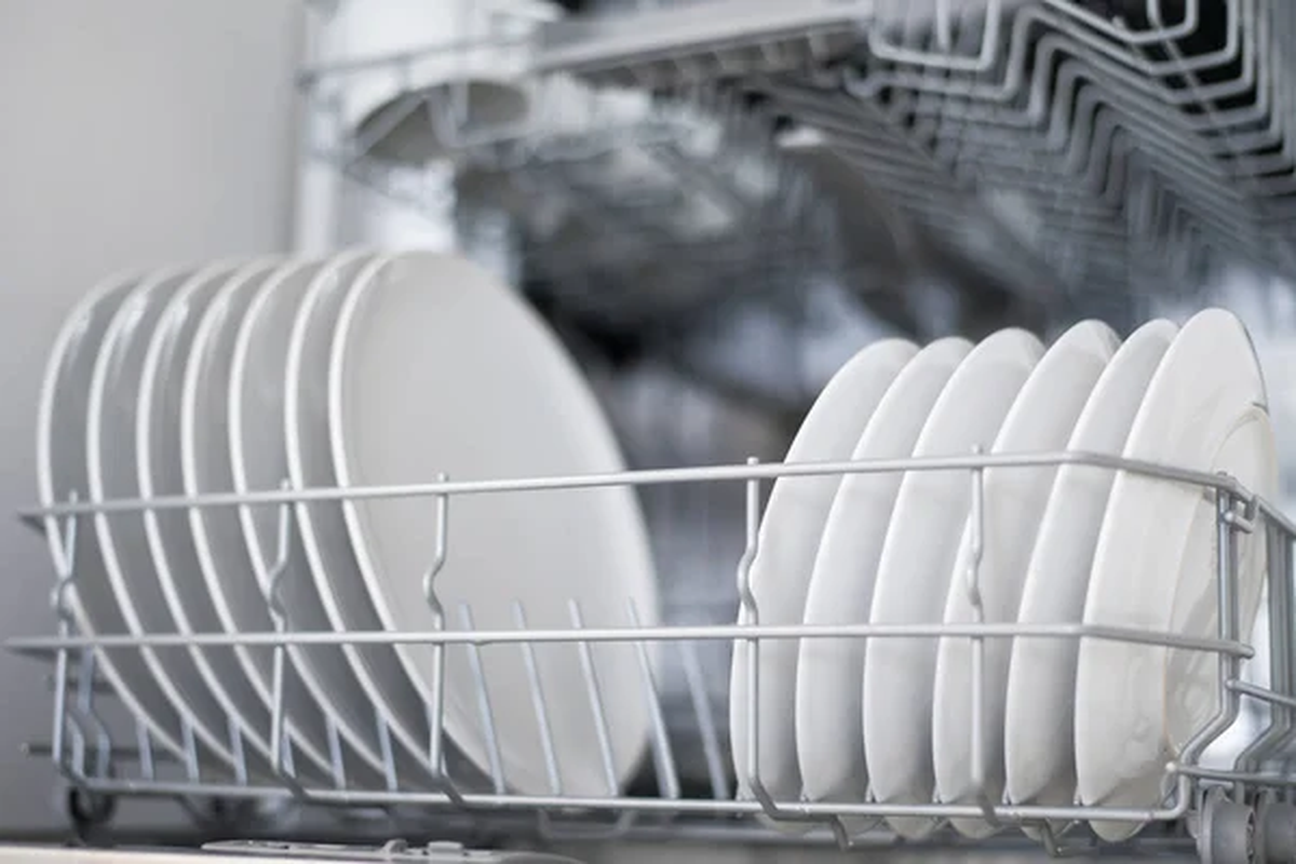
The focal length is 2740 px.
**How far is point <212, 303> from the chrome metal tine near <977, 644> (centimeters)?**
About 43 cm

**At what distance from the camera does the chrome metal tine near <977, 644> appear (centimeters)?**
About 99 cm

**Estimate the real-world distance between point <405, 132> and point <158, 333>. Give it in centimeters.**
About 29 cm

